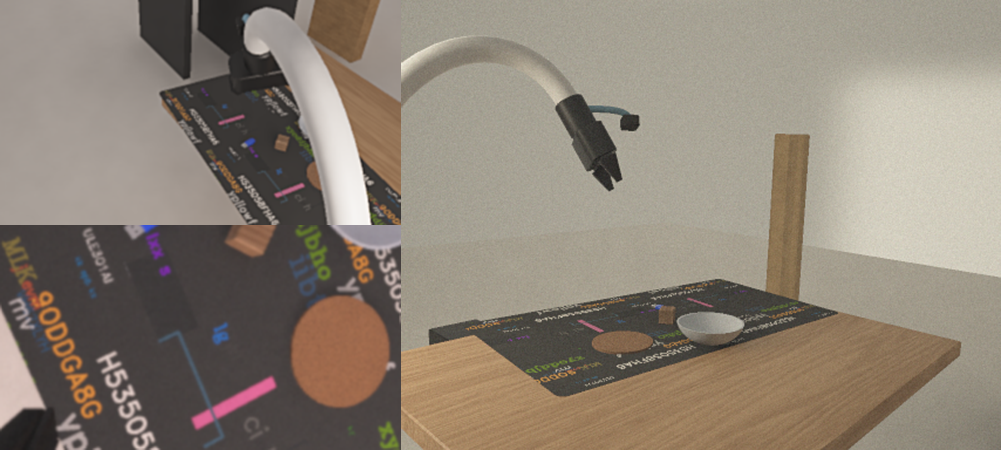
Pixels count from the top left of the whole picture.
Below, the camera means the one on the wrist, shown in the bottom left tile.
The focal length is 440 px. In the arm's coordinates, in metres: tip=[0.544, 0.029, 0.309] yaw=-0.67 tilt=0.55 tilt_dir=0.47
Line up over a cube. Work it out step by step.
Cube: at (250, 233)
Going straight down, the gripper lands at: (133, 337)
Offset right in the image ~ 0.090 m
Offset up in the image ~ 0.088 m
Image right, in the arm's axes = (cos(yaw), sin(yaw)) = (cos(-0.67), sin(-0.67)) = (0.784, -0.621)
Image up, in the arm's axes = (-sin(yaw), cos(yaw)) = (0.621, 0.784)
Move = offset right * image right + offset up * image up = 0.090 * (0.784, -0.621) + 0.088 * (0.621, 0.784) = (0.125, 0.013) m
Target = tip + move = (0.544, 0.029) + (0.125, 0.013) = (0.669, 0.042) m
Distance to move = sqrt(0.125**2 + 0.013**2) = 0.126 m
Lined up before moving (within 0.02 m)? 0.126 >= 0.02, so no
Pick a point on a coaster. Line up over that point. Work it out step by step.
Coaster: at (339, 351)
Going straight down, the gripper lands at: (133, 337)
Offset right in the image ~ 0.189 m
Offset up in the image ~ -0.013 m
Image right, in the arm's axes = (cos(yaw), sin(yaw)) = (cos(-0.67), sin(-0.67)) = (0.784, -0.621)
Image up, in the arm's axes = (-sin(yaw), cos(yaw)) = (0.621, 0.784)
Move = offset right * image right + offset up * image up = 0.189 * (0.784, -0.621) + (-0.013) * (0.621, 0.784) = (0.140, -0.128) m
Target = tip + move = (0.544, 0.029) + (0.140, -0.128) = (0.684, -0.099) m
Distance to move = sqrt(0.140**2 + (-0.128)**2) = 0.190 m
Lined up before moving (within 0.02 m)? 0.190 >= 0.02, so no
